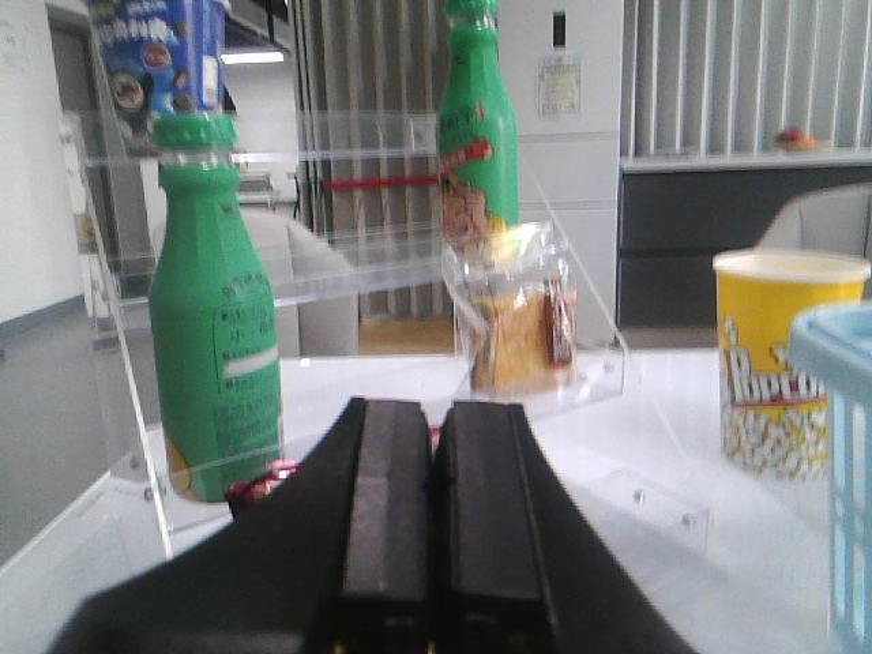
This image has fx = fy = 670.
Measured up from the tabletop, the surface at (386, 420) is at 244mm.
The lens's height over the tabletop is 286mm.
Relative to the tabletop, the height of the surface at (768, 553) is 0mm.
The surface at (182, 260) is 233mm above the tabletop.
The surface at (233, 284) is 220mm above the tabletop.
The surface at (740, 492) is 0mm above the tabletop.
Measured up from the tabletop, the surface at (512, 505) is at 242mm.
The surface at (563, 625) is 240mm above the tabletop.
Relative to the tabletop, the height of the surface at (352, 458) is 243mm.
